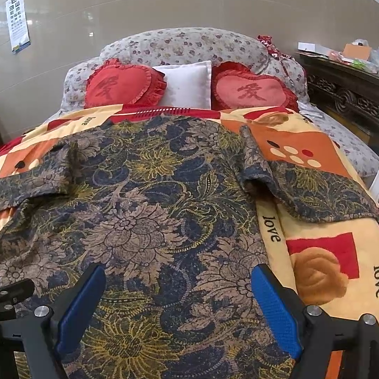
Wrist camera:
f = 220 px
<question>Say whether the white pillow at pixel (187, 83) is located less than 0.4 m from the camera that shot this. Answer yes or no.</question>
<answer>No.</answer>
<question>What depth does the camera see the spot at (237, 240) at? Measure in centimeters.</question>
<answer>About 28.2 cm.</answer>
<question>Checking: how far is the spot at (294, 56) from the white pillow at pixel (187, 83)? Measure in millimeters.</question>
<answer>About 903 mm.</answer>
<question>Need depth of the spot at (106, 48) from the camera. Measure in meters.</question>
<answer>About 0.918 m.</answer>
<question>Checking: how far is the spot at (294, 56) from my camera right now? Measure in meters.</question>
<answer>About 1.148 m.</answer>
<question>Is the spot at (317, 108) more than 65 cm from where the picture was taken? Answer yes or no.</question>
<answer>Yes.</answer>
